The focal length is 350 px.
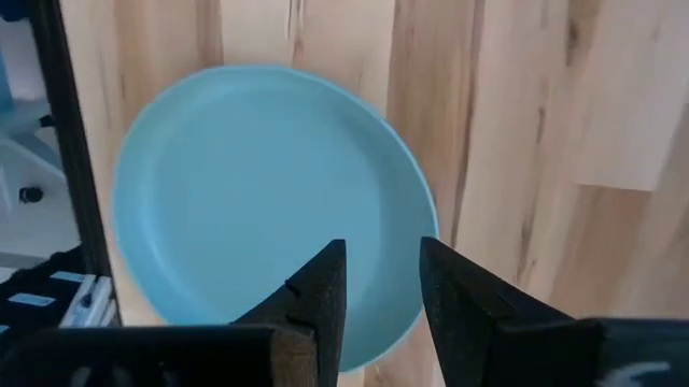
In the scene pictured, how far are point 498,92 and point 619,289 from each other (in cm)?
12.8

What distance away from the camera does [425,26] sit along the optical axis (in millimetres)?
166

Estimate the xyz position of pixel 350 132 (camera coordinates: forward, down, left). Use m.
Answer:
(0.183, -0.032, 0.001)

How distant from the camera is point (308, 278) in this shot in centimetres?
7.6

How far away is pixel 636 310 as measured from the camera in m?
0.192

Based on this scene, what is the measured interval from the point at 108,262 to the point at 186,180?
105 mm

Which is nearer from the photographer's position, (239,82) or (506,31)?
(506,31)

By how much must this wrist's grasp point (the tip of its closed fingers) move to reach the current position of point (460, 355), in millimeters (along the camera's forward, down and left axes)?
(-34, 16, -13)

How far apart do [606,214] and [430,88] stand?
0.367 feet

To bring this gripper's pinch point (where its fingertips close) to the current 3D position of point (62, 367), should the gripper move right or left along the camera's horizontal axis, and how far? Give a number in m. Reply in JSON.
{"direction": "left", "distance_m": 0.040}

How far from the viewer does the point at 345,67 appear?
17.9 cm

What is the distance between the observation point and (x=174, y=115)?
0.193 metres

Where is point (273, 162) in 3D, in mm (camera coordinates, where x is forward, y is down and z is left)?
(201, -18, 44)

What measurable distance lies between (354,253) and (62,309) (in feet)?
1.181

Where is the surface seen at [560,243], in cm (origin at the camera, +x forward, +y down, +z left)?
(18.8, 2.7, -11.3)

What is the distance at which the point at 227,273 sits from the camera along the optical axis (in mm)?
232

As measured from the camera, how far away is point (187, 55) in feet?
0.629

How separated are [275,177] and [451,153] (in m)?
0.100

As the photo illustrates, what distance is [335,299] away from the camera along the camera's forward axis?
7.5 cm

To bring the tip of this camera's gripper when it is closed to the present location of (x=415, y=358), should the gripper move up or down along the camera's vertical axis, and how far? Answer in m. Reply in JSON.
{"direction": "down", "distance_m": 0.090}

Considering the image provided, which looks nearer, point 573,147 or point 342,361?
point 573,147

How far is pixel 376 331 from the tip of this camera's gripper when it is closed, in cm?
12.6

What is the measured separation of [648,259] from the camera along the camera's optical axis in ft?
0.597

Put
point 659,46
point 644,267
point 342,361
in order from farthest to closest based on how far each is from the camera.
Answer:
point 342,361 → point 644,267 → point 659,46

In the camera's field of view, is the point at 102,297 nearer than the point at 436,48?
No

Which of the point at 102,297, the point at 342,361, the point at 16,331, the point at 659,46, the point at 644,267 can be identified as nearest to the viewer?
the point at 659,46

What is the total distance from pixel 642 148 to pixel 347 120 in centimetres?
14.3
